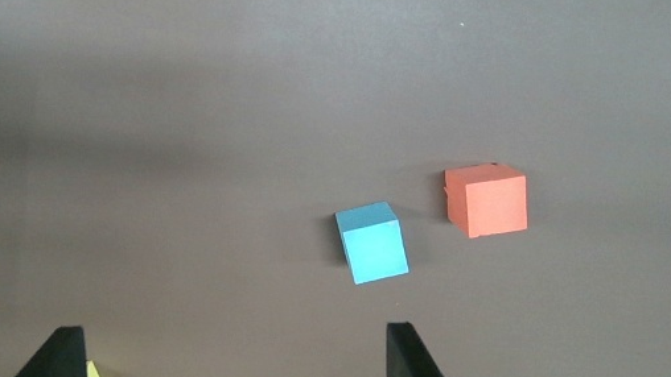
Which direction and how far sideways to align the fingertips with the blue block at <369, 228> (inches)? No need to be exact. Reply in plain English.

Compared with the fingertips, the blue block at <369, 228> sits off to the side by 4 inches to the right.

How far forward along the gripper's axis does the blue block at <369, 228> sit relative to the gripper's fingertips (inches)? No need to be exact. Reply in plain English.

Along the tool axis, the blue block at <369, 228> sits beyond the tool tip by 14 inches.

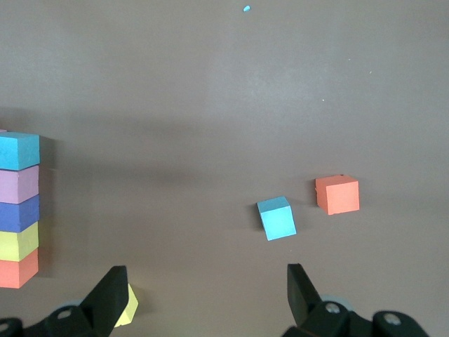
Which direction and how far sideways to align the fingertips with the blue block at <276, 215> (inches)? No need to be exact. Reply in plain English.

Compared with the fingertips, the blue block at <276, 215> sits off to the side by 4 inches to the right.

How far forward along the gripper's axis does the blue block at <276, 215> sit relative to the gripper's fingertips (inches)? No need to be exact. Reply in plain English.

Along the tool axis, the blue block at <276, 215> sits beyond the tool tip by 14 inches.

